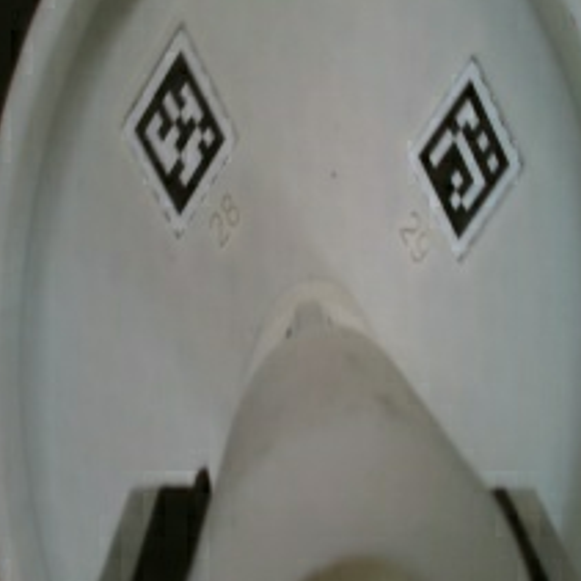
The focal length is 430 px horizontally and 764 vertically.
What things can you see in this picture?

Two printed tags, a pale rounded surface, a whitish tapered part, dark gripper parts

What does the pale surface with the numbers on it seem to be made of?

It looks like smooth, off-white plastic.

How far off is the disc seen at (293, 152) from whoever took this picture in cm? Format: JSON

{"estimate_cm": 13.4}

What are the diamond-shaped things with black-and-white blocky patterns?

Fiducial marker tags

